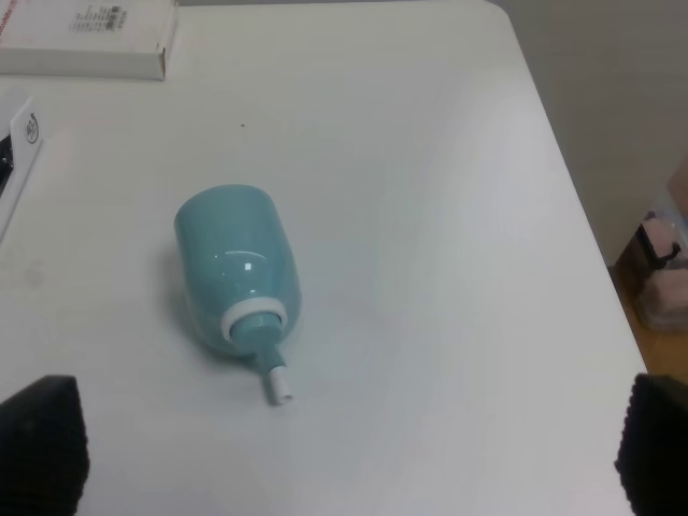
Query: How far are the fingers' ends from the stapler? Tell me briefly.
Result: My estimate: 433 millimetres.
Query: Would the gripper have to move left or right to meet the sharpener? Tell me briefly.
Result: Left, judging by the image.
Query: From the fingertips, how far forward (along the gripper axis) is the sharpener? Tell me briefly.
Result: Around 214 millimetres to go.
